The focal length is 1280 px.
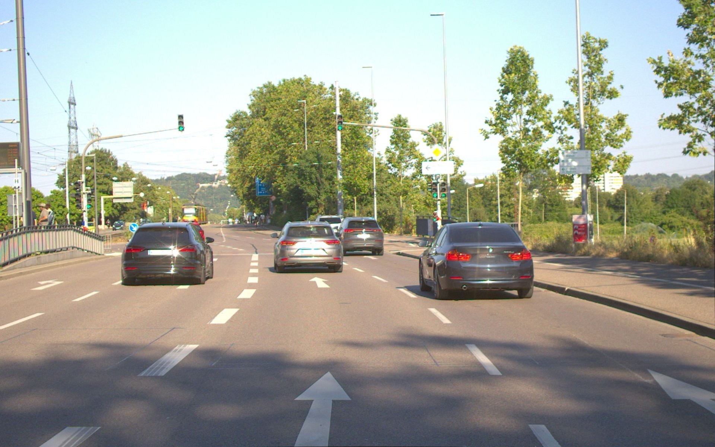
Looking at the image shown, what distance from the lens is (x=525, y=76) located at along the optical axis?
55.7 meters

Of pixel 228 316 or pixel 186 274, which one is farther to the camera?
pixel 186 274

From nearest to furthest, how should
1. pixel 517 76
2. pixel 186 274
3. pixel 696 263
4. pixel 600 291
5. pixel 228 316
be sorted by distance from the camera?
1. pixel 228 316
2. pixel 600 291
3. pixel 186 274
4. pixel 696 263
5. pixel 517 76

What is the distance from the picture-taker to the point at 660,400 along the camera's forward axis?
10619 mm

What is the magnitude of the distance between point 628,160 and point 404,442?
37.3 meters

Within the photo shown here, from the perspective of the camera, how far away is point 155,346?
1513cm

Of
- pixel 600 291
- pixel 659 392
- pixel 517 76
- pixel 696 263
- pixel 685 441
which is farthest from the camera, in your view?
pixel 517 76

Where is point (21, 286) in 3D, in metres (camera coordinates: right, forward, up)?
(-7.43, 28.43, -1.49)

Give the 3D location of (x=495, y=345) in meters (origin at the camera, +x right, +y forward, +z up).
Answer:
(1.68, 15.27, -1.50)

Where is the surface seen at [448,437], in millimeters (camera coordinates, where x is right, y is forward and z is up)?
(661, 8996, -1530)

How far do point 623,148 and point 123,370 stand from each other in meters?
33.9

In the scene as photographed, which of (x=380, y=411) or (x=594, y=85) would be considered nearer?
(x=380, y=411)

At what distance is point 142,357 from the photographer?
14173mm

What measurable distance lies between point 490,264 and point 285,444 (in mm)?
13768

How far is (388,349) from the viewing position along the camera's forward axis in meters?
14.9

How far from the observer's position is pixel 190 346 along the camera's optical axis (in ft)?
50.1

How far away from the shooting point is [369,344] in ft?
50.2

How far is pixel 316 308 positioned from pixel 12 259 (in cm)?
1628

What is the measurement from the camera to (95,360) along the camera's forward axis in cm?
1386

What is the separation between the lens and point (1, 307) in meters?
21.8

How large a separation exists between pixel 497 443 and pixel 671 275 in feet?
62.0

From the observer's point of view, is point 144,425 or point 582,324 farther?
point 582,324

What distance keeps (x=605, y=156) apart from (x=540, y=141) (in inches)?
500
